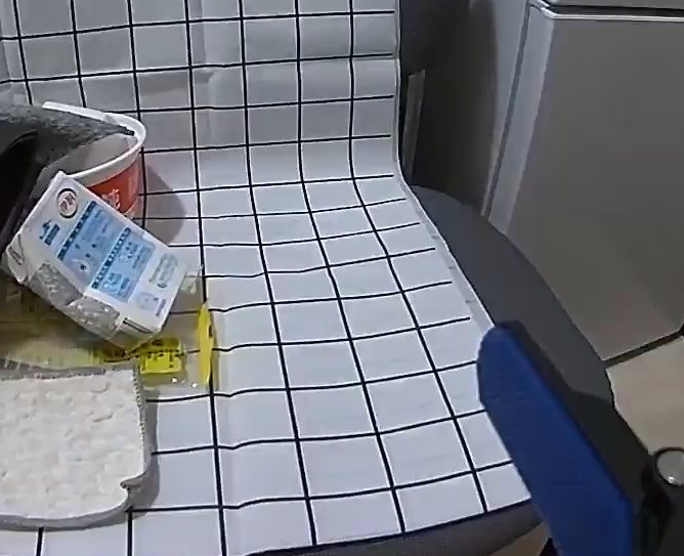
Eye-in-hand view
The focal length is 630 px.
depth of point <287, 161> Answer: About 0.554 m
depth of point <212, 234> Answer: About 0.494 m
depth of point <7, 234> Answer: About 0.356 m
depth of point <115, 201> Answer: About 0.429 m
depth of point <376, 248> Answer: About 0.493 m
